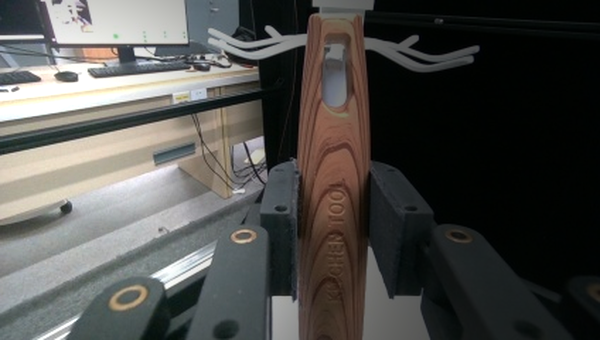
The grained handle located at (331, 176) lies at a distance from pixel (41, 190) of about 1.5 metres.
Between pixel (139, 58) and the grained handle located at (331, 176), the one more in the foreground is the grained handle located at (331, 176).
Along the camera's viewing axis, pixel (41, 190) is 1.2 metres out.
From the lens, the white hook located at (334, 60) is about 0.1 metres away.
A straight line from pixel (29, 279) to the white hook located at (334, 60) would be 1.7 metres long.
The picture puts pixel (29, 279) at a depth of 1.3 metres.
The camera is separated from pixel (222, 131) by 1.6 metres.
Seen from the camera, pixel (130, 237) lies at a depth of 1.5 metres.
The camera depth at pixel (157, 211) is 1.7 metres.
